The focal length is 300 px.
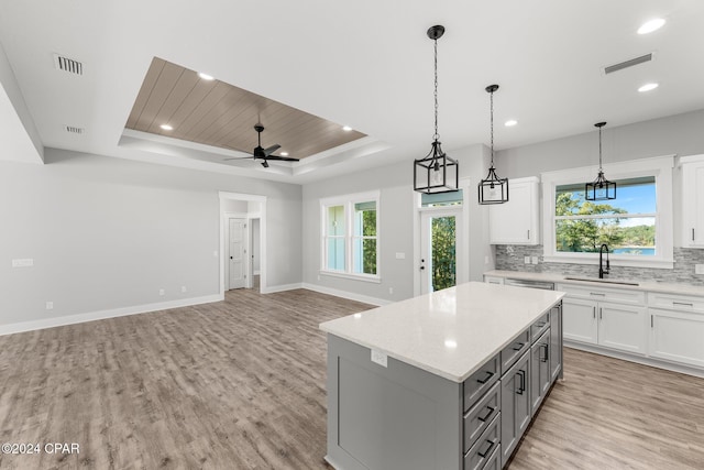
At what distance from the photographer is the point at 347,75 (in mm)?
2744

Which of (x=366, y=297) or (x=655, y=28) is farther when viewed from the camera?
(x=366, y=297)

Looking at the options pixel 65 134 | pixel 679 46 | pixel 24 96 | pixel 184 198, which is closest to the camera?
pixel 679 46

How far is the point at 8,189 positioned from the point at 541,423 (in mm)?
7390

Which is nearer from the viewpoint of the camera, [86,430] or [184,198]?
[86,430]

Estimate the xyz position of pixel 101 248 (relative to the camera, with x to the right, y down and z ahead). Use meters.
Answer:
(-4.42, 0.23, 5.26)

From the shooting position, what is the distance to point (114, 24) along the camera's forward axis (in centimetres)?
207

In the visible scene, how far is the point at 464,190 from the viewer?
16.0 ft

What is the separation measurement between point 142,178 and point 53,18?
4.18m

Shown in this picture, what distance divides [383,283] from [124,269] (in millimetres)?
4886

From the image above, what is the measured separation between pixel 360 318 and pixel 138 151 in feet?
16.9

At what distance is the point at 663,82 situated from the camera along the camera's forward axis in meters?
2.87

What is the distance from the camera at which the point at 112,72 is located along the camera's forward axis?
8.71 ft

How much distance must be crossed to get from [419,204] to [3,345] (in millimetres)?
6513

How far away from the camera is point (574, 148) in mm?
4328

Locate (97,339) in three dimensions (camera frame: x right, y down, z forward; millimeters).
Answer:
(-3613, 1483, 4223)

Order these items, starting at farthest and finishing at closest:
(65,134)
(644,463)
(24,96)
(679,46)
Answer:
(65,134) → (24,96) → (679,46) → (644,463)

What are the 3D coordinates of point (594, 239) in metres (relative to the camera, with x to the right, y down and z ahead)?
(3.49, 0.06, 4.29)

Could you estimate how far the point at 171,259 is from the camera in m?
5.98

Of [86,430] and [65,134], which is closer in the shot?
[86,430]

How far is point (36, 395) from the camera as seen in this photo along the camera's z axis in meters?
2.75

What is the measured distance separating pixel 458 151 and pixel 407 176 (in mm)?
1053

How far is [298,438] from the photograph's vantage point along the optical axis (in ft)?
7.19
